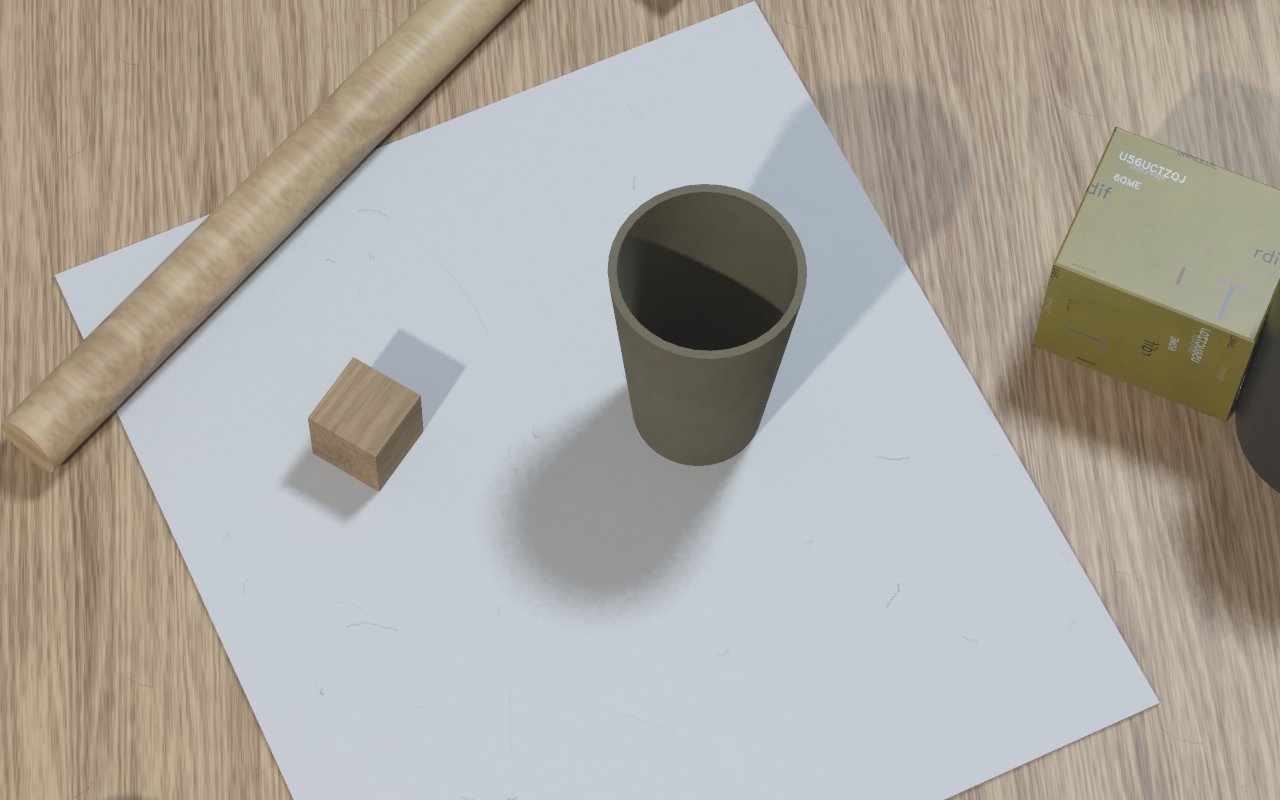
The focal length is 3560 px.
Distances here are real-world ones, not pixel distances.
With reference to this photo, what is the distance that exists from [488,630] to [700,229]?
0.156 metres

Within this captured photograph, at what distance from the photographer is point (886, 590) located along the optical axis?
1.237m

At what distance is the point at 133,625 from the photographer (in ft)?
4.025

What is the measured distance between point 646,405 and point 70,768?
0.231 metres

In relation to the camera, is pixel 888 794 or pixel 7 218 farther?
pixel 7 218

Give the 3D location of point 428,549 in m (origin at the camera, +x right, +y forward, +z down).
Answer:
(-0.074, 1.240, 0.052)

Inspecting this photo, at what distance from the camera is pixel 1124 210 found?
48.72 inches

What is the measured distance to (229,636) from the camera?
1224mm

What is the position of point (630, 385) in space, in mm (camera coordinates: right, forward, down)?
(-3, 1227, -5)

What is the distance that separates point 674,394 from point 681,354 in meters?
0.037

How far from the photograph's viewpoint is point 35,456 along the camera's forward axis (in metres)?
1.245

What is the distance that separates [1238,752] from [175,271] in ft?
1.333

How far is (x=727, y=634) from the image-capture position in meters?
1.228

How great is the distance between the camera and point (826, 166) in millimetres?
1313

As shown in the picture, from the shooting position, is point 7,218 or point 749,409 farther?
point 7,218

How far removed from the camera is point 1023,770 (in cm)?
120.9
